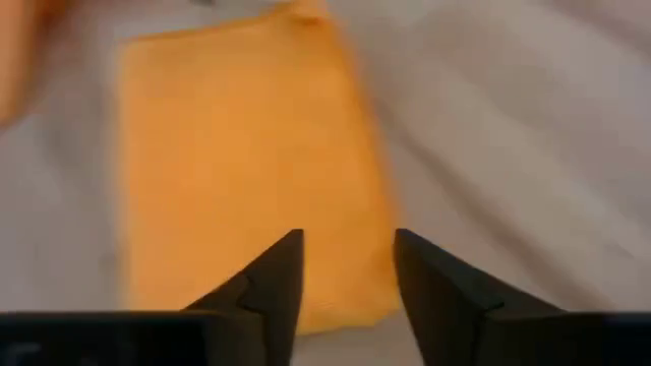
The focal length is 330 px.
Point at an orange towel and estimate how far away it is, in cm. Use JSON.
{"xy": [249, 159], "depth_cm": 19.9}
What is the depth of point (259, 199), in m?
0.190
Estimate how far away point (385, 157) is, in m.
0.188
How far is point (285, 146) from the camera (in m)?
0.198
